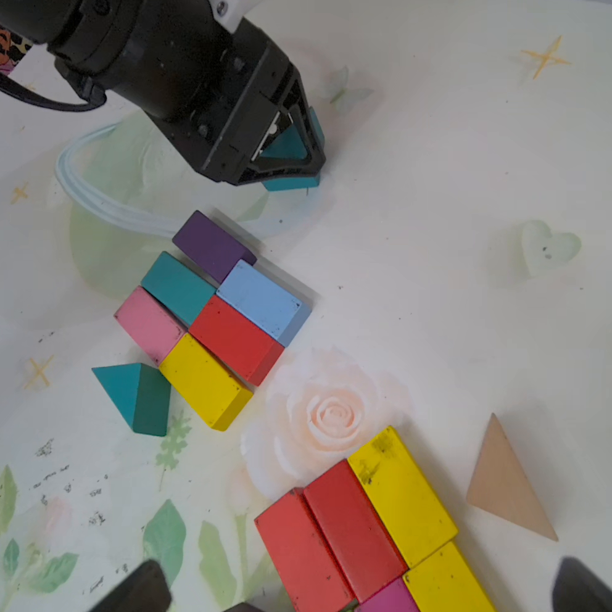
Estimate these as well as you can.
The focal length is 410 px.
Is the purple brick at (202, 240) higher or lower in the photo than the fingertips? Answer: Higher
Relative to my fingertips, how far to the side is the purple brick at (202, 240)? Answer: Left by 11.3 centimetres
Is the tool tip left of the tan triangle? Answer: Yes
